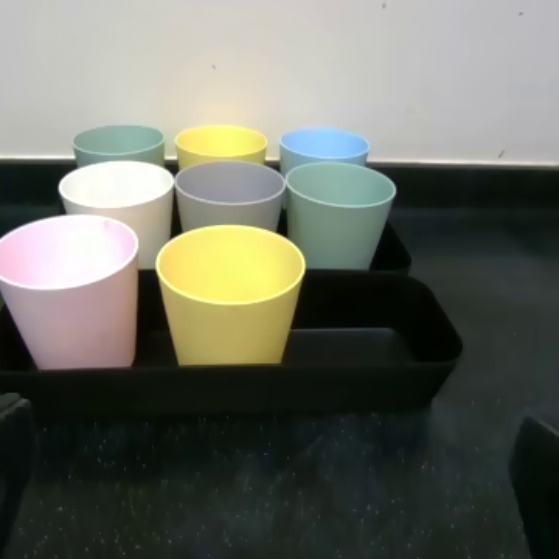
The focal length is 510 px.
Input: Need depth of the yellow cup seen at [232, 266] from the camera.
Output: 29.0 centimeters.
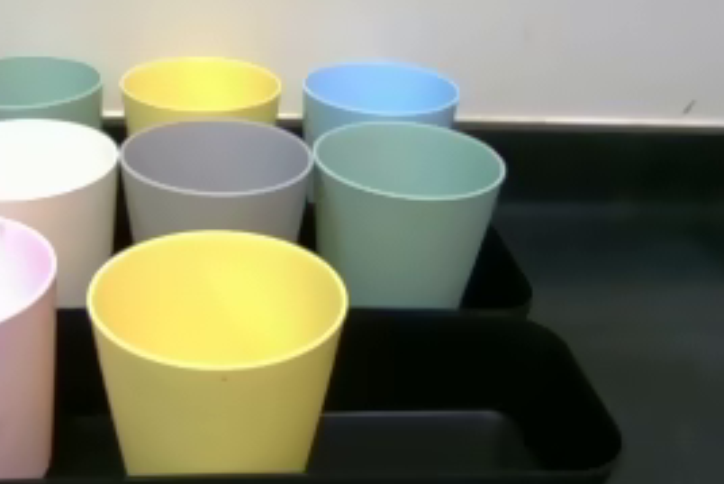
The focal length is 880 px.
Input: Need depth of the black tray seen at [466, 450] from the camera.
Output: 33.6 centimeters.
